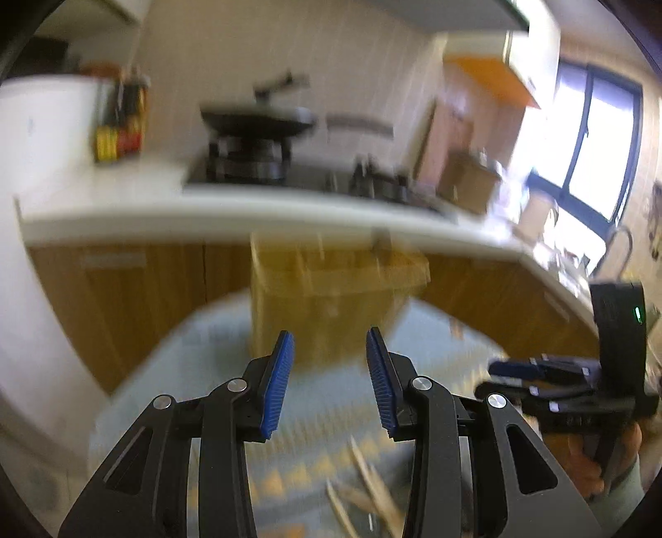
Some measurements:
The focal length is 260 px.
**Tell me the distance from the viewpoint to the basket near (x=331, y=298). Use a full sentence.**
The depth of the basket near (x=331, y=298) is 0.228 m.

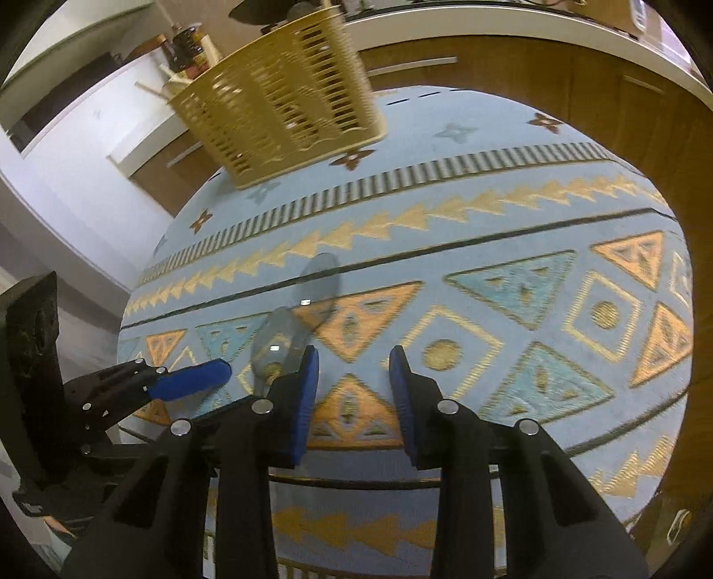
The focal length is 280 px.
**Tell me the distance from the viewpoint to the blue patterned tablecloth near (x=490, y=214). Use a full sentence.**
The depth of the blue patterned tablecloth near (x=490, y=214) is 0.156 m.

